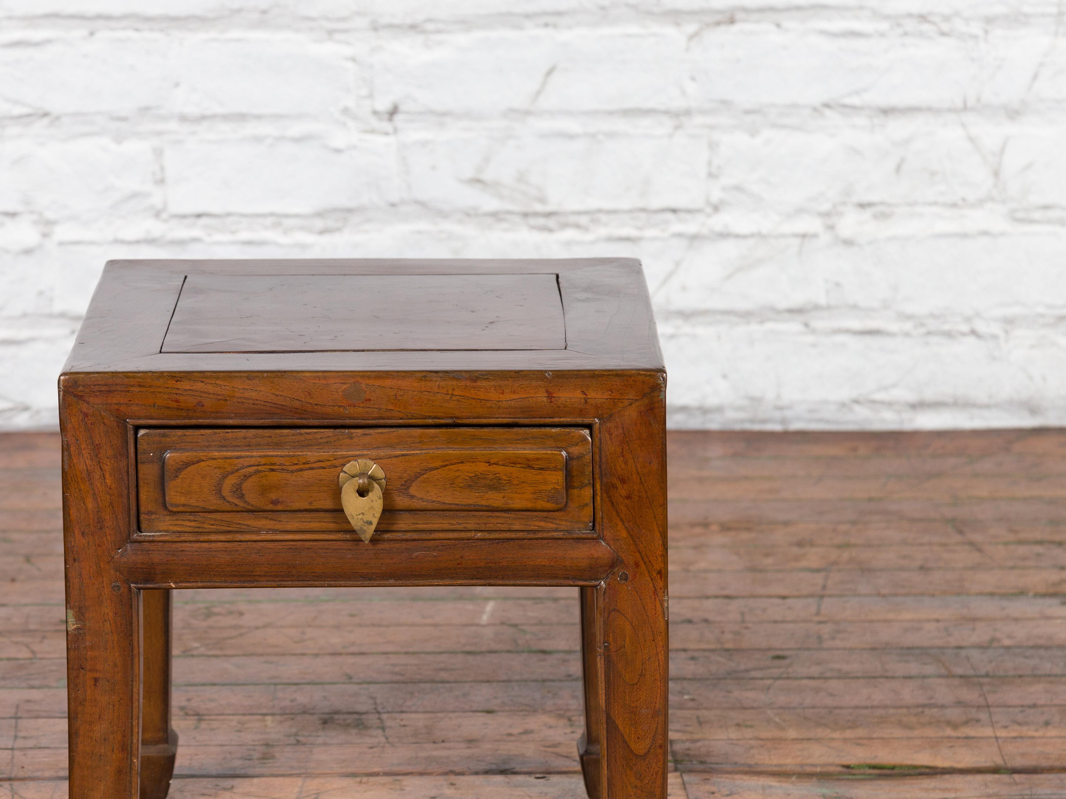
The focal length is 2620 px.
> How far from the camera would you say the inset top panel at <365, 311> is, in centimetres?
162.6 cm
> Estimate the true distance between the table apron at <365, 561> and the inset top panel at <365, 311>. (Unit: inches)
7.2 in
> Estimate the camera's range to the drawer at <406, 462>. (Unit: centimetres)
151.5 cm
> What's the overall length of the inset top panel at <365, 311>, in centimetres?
24.0 cm
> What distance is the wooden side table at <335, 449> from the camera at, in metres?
1.513 m
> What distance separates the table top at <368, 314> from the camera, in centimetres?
161.9 cm
